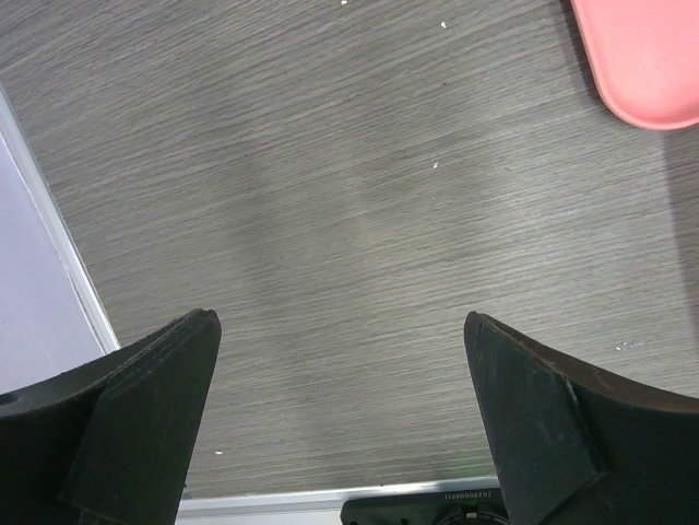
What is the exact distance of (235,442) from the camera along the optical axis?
1.115 ft

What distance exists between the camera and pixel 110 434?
0.081 metres

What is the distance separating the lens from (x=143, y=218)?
298 millimetres

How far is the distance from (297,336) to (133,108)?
184 millimetres

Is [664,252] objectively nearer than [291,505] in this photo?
Yes

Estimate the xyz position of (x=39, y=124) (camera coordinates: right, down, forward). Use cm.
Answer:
(-21.6, -9.8, 29.5)

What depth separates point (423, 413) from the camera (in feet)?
0.966

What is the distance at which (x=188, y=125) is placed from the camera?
10.67 inches

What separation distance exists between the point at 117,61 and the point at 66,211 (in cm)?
11.7

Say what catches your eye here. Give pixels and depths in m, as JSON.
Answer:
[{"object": "tray", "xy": [644, 55], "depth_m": 0.206}]

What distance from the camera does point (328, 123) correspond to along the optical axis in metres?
0.251

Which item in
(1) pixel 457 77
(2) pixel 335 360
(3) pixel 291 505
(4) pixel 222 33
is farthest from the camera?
(3) pixel 291 505

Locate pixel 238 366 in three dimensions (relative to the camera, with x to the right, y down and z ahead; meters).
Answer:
(-0.083, 0.075, 0.317)

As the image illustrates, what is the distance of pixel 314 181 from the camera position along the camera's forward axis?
0.264 metres

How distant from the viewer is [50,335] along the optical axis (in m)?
0.359

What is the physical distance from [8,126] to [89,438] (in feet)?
1.079

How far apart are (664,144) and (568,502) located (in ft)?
0.688

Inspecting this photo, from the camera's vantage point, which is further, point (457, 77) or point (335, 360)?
point (335, 360)
